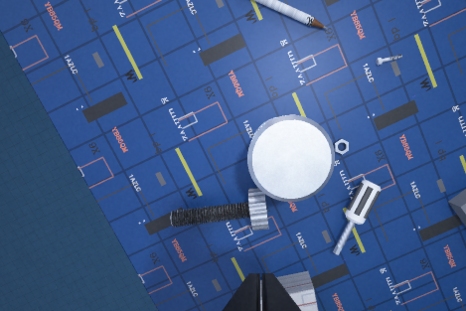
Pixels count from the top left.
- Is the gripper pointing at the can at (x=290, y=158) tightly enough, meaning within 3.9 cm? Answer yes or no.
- no
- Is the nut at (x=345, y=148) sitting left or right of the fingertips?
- right
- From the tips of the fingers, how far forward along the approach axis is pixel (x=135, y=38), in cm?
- 21.6 cm
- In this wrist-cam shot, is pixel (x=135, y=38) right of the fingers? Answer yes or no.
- no
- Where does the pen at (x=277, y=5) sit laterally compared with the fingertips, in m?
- 0.019 m right
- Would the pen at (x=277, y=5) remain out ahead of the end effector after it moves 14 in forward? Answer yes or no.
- no
